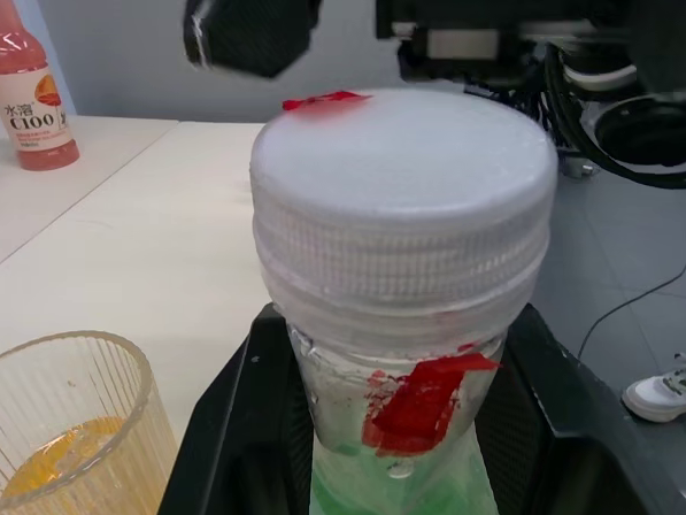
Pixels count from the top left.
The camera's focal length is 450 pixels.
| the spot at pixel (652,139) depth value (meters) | 0.256 |
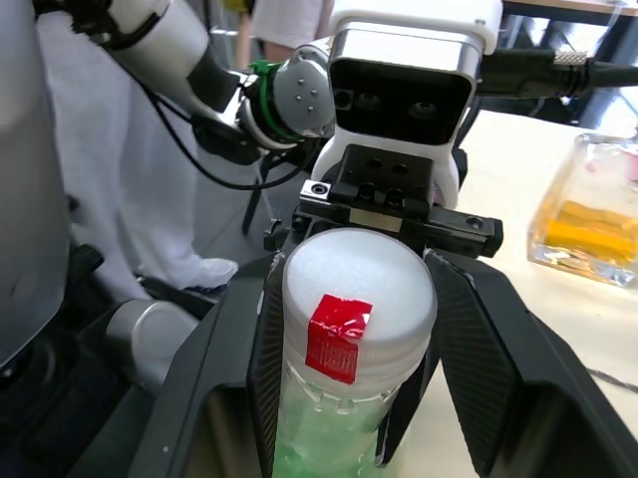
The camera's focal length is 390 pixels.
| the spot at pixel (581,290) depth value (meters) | 0.357 |
